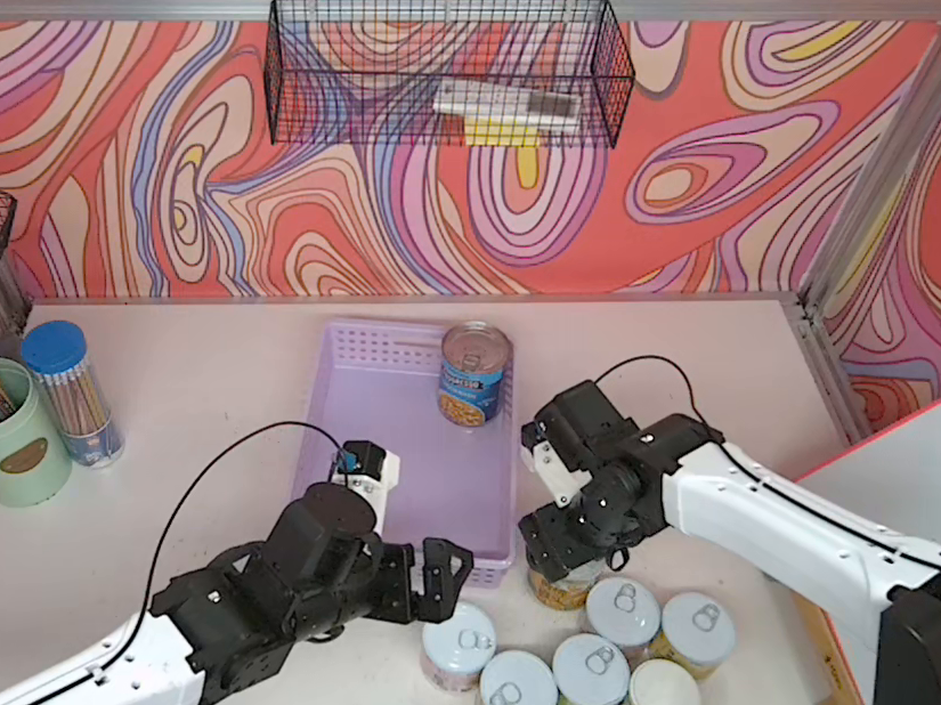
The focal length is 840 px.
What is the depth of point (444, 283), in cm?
125.1
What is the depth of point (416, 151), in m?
1.08
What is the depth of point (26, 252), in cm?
119.0
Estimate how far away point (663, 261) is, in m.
1.22
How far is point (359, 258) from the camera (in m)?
1.22
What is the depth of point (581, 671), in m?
0.83
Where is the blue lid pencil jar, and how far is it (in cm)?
(56, 353), 91.1 cm
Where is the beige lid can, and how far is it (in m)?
(663, 697), 0.803 m
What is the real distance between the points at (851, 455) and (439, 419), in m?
0.47
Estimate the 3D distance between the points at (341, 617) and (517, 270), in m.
0.73
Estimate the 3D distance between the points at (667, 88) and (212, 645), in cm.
84.5
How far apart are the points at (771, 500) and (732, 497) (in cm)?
2.4
